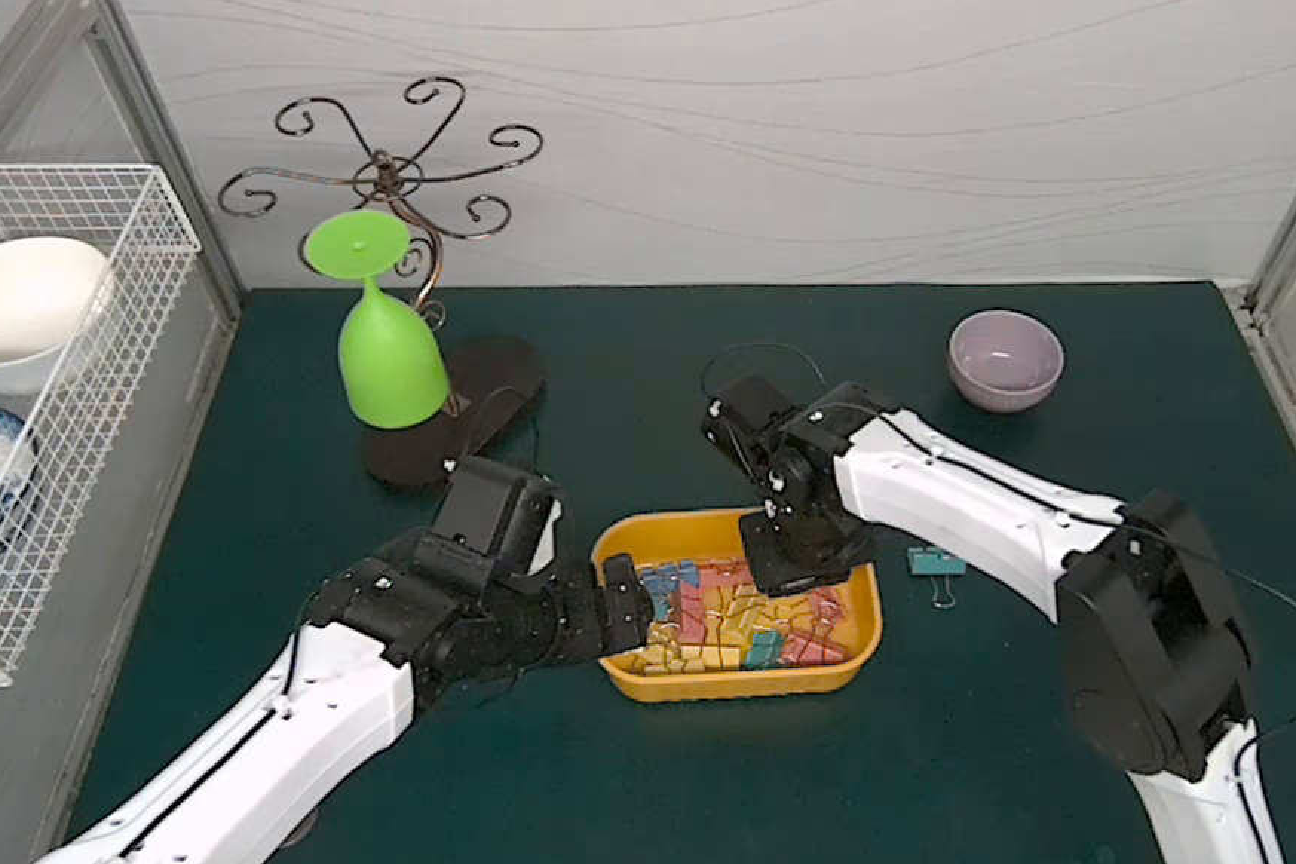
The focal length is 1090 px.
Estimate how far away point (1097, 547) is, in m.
0.572
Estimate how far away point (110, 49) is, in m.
0.985
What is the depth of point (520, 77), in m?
1.067
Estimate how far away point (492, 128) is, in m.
0.902
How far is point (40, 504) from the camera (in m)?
0.637
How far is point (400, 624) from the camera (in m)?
0.570
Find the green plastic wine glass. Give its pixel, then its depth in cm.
(395, 373), 87.0 cm
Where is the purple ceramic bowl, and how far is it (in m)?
(1004, 360), 1.147 m
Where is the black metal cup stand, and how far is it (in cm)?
(492, 382), 113.9 cm
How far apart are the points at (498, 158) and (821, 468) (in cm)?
39.3
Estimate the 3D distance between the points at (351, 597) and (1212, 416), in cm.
92.3
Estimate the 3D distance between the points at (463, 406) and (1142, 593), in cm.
71.3
